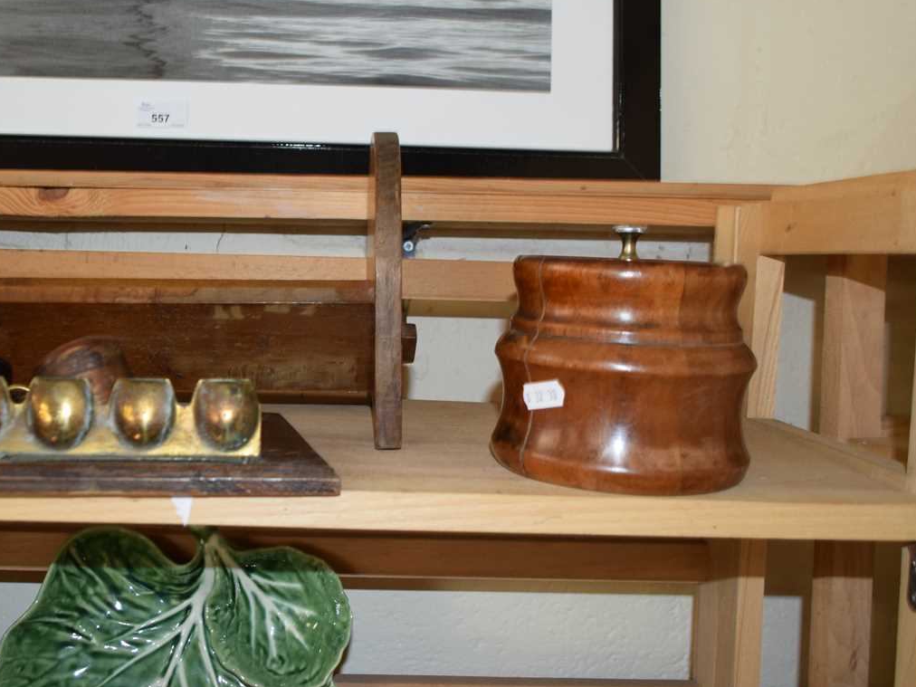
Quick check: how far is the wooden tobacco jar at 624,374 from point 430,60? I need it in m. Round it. 0.36
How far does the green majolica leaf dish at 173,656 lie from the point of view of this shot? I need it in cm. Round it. 77
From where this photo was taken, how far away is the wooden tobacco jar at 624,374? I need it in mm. 550
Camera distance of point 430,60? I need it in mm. 829
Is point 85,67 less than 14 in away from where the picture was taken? No
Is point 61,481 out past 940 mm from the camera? No
